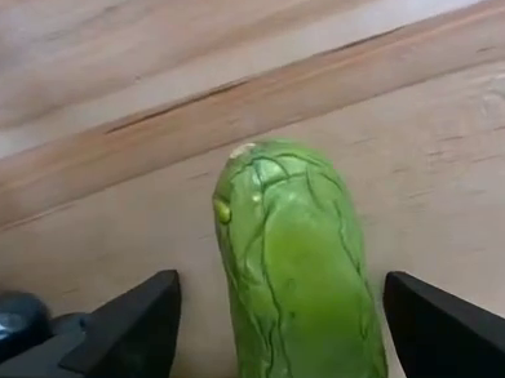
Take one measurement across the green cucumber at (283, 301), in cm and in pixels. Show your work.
Real span ≈ 3.0 cm
Edge pixels: (230, 310), (371, 287)
Span in pixels = √((371 − 230)² + (310 − 287)²) = 143 px
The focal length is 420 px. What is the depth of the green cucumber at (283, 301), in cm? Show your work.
Distance = focal length × real span ÷ span in pixels = 420 × 3.0 ÷ 143 = 8.8 cm
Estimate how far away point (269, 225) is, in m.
0.080
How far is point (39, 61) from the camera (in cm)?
8.3
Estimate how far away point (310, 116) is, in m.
0.089
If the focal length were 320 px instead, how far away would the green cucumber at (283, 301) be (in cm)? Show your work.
Distance = focal length × real span ÷ span in pixels = 320 × 3.0 ÷ 143 = 6.7 cm
